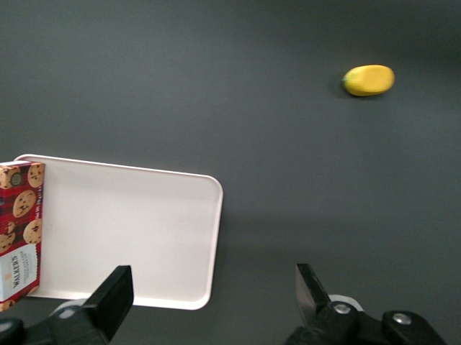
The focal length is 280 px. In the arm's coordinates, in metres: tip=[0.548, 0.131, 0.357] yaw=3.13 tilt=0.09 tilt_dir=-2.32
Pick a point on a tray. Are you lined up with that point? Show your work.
Tray: pixel (130, 230)
Where the gripper would land: (213, 185)
Error right in the picture ≈ -0.155 m
Error up in the picture ≈ -0.081 m
Picture right, in the arm's axes = (cos(yaw), sin(yaw)) = (cos(3.13), sin(3.13)) = (-1.000, 0.012)
Picture up, in the arm's axes = (-sin(yaw), cos(yaw)) = (-0.012, -1.000)
Move = error right * picture right + error up * picture up = -0.155 * (-1.000, 0.012) + (-0.081) * (-0.012, -1.000) = (0.156, 0.079) m
New position = tip + move = (0.548, 0.131) + (0.156, 0.079) = (0.704, 0.210) m
Distance to move = sqrt(0.156^2 + 0.079^2) = 0.175 m
Lined up (within 0.02 m)? 0.175 >= 0.02, so no
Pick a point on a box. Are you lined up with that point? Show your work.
Box: pixel (18, 230)
Where the gripper would land: (213, 185)
Error right in the picture ≈ -0.320 m
Error up in the picture ≈ -0.062 m
Picture right, in the arm's axes = (cos(yaw), sin(yaw)) = (cos(3.13), sin(3.13)) = (-1.000, 0.012)
Picture up, in the arm's axes = (-sin(yaw), cos(yaw)) = (-0.012, -1.000)
Move = error right * picture right + error up * picture up = -0.320 * (-1.000, 0.012) + (-0.062) * (-0.012, -1.000) = (0.321, 0.058) m
New position = tip + move = (0.548, 0.131) + (0.321, 0.058) = (0.869, 0.189) m
Distance to move = sqrt(0.321^2 + 0.058^2) = 0.326 m
Lined up (within 0.02 m)? 0.326 >= 0.02, so no
